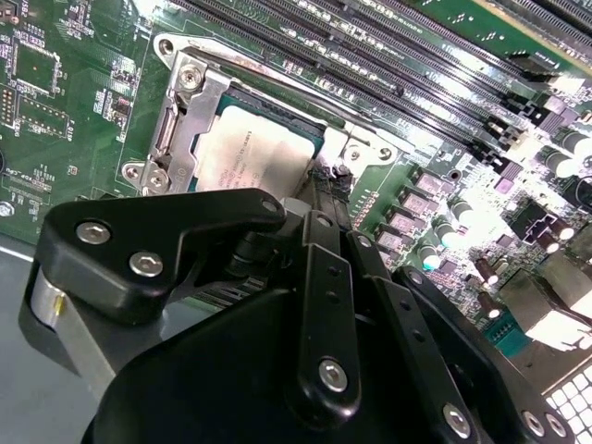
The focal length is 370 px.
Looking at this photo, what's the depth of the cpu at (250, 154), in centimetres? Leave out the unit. 14.7
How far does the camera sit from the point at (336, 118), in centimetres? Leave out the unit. 14.4
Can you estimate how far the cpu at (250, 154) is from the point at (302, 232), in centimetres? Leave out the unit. 5.1
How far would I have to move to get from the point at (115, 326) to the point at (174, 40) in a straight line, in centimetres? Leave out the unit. 10.8
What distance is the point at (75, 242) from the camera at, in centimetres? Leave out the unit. 6.7
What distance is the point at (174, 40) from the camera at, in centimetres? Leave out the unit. 13.3
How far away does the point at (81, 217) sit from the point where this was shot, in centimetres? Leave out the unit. 7.3
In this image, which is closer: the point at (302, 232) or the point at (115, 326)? point at (115, 326)
